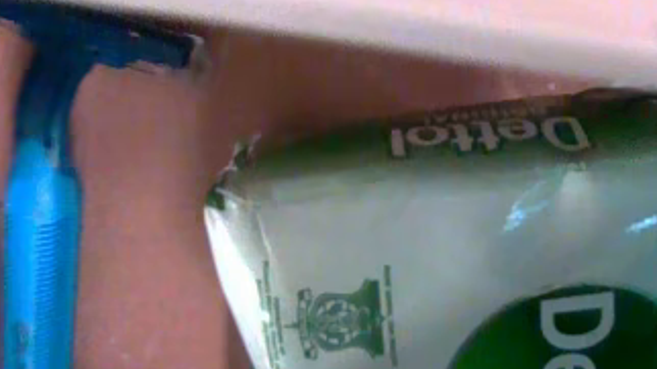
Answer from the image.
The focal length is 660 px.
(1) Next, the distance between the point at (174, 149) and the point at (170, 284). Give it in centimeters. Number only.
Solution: 3.0
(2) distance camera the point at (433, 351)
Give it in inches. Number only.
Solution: 2.6
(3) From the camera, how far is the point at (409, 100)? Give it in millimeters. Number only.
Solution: 119
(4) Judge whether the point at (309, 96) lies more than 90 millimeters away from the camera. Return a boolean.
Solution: true
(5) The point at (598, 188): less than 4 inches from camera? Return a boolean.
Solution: true
